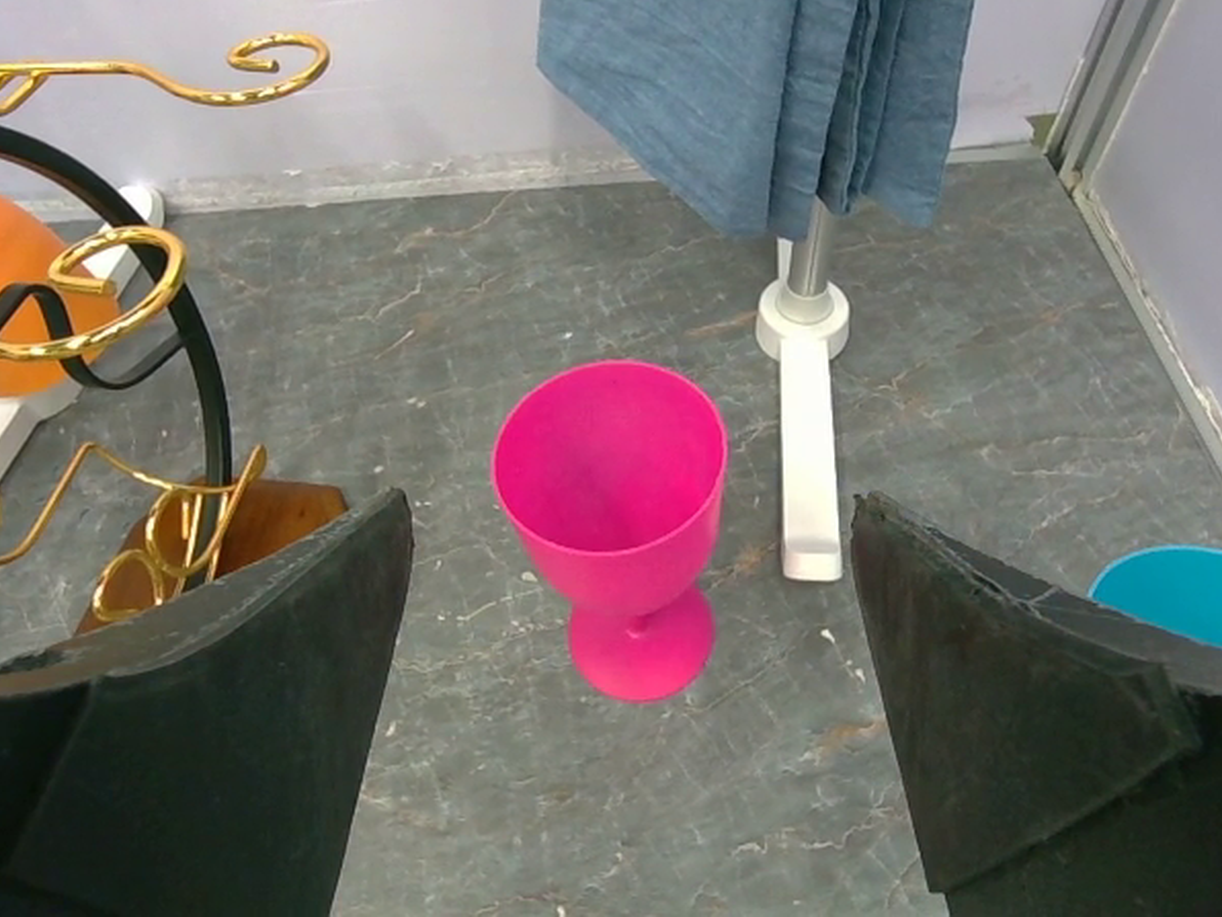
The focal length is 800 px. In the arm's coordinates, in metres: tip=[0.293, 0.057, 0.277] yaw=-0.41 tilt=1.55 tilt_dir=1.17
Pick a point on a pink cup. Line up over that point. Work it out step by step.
Pink cup: at (612, 456)
Where the gripper would land: (679, 827)
Error right in the picture ≈ -0.021 m
Error up in the picture ≈ 0.118 m
Picture right, in the arm's axes = (cos(yaw), sin(yaw)) = (cos(-0.41), sin(-0.41)) = (0.917, -0.399)
Picture up, in the arm's axes = (-sin(yaw), cos(yaw)) = (0.399, 0.917)
Move = error right * picture right + error up * picture up = -0.021 * (0.917, -0.399) + 0.118 * (0.399, 0.917) = (0.028, 0.117) m
New position = tip + move = (0.293, 0.057) + (0.028, 0.117) = (0.321, 0.174) m
Length of the move = sqrt(0.028^2 + 0.117^2) = 0.120 m
Lined up before moving (within 0.02 m)? 0.120 >= 0.02, so no
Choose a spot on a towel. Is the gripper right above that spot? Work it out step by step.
Towel: at (771, 70)
Where the gripper would land: (679, 827)
Error right in the picture ≈ 0.048 m
Error up in the picture ≈ 0.196 m
Picture right, in the arm's axes = (cos(yaw), sin(yaw)) = (cos(-0.41), sin(-0.41)) = (0.917, -0.399)
Picture up, in the arm's axes = (-sin(yaw), cos(yaw)) = (0.399, 0.917)
Move = error right * picture right + error up * picture up = 0.048 * (0.917, -0.399) + 0.196 * (0.399, 0.917) = (0.122, 0.161) m
New position = tip + move = (0.293, 0.057) + (0.122, 0.161) = (0.415, 0.218) m
Length of the move = sqrt(0.122^2 + 0.161^2) = 0.202 m
Lined up (within 0.02 m)? 0.202 >= 0.02, so no
